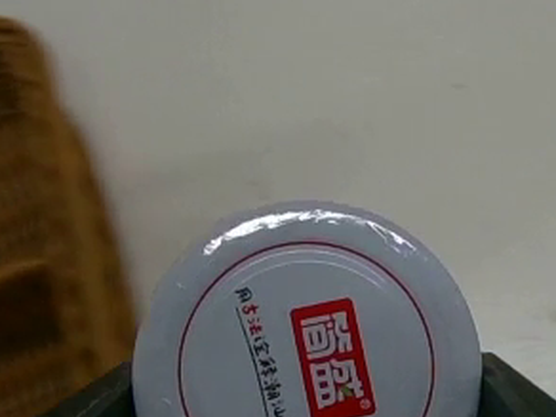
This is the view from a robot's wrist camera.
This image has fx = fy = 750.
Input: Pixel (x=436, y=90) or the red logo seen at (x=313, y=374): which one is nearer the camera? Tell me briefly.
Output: Going with the red logo seen at (x=313, y=374).
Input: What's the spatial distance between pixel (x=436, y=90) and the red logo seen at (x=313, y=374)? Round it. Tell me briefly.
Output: Straight line: 0.26 m.
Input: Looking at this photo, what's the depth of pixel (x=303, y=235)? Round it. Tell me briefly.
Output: It's 0.13 m away.
